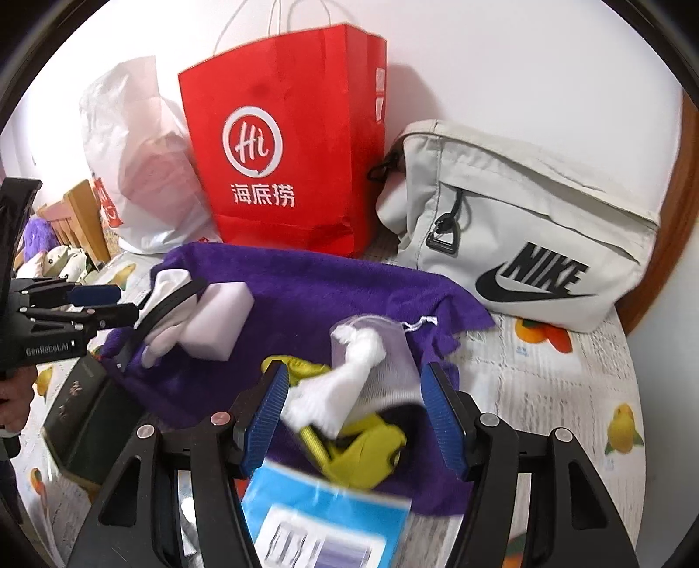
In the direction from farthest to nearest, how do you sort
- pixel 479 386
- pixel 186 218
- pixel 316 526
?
1. pixel 186 218
2. pixel 479 386
3. pixel 316 526

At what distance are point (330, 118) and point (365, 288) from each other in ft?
0.577

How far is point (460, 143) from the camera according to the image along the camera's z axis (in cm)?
19.8

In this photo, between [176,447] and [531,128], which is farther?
[531,128]

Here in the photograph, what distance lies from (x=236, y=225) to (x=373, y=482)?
34.3 centimetres

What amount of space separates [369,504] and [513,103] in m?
0.415

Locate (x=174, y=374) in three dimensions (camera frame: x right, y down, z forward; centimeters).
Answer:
(-17.8, 7.6, 21.4)

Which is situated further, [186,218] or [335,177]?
[186,218]

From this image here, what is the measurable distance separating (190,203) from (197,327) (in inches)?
8.96

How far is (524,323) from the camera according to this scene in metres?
0.265

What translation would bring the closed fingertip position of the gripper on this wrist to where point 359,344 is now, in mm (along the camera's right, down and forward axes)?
(2, -5, 48)

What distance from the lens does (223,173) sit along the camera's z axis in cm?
28.2

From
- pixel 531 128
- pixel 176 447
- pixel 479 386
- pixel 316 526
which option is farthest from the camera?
pixel 531 128

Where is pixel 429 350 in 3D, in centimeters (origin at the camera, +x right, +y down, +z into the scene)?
(5.8, 4.2, 20.3)

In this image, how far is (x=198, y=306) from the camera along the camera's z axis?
0.238 meters

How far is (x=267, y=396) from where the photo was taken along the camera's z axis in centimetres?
8.9

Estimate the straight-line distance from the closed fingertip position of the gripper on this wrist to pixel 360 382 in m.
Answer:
0.030

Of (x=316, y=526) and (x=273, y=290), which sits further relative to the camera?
(x=273, y=290)

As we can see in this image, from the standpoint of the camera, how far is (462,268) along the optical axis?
0.249 m

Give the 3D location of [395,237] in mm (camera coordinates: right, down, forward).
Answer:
(56, -82, 365)

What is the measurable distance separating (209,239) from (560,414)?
0.512 meters

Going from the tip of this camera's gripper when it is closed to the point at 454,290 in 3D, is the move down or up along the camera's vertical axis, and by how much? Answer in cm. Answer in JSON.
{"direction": "up", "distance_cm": 4.3}

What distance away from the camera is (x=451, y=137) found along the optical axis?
198 millimetres

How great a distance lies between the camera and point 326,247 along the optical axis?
31.2 cm

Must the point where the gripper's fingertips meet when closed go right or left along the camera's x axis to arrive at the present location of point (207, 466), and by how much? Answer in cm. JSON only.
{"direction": "left", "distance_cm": 4.0}

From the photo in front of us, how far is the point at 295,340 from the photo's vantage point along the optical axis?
0.823ft

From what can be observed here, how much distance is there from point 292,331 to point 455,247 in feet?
0.582
